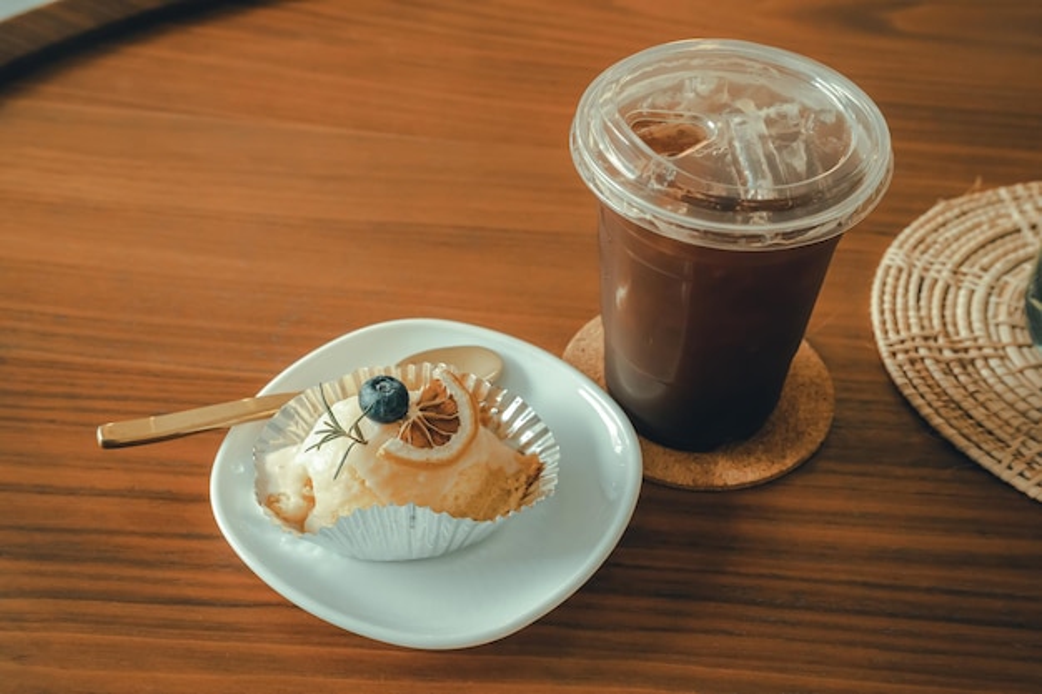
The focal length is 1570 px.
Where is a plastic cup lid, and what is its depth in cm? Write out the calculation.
Pixel: (731, 143)
Edges: (575, 127), (891, 163)
Span in pixels = √((891 - 575)² + (163 - 127)²) = 318 px
True span ≈ 10.3 cm
Distance from the camera = focal length · true span / span in pixels = 1570 · 10.3 / 318 = 50.9 cm
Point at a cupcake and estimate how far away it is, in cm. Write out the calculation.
Pixel: (401, 461)
Edges: (258, 471), (558, 451)
Span in pixels = √((558 - 258)² + (471 - 451)²) = 301 px
True span ≈ 9.9 cm
Distance from the camera = focal length · true span / span in pixels = 1570 · 9.9 / 301 = 51.6 cm
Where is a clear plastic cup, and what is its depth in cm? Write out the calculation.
Pixel: (718, 223)
Edges: (678, 446), (751, 44)
Span in pixels = √((751 - 678)² + (446 - 44)²) = 409 px
True span ≈ 13.4 cm
Distance from the camera = focal length · true span / span in pixels = 1570 · 13.4 / 409 = 51.4 cm
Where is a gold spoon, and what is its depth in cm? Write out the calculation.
Pixel: (272, 401)
Edges: (99, 441), (498, 355)
Span in pixels = √((498 - 99)² + (441 - 355)²) = 408 px
True span ≈ 14.0 cm
Distance from the camera = focal length · true span / span in pixels = 1570 · 14.0 / 408 = 53.9 cm
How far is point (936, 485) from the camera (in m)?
0.551
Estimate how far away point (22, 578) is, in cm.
51.3
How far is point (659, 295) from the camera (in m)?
0.519
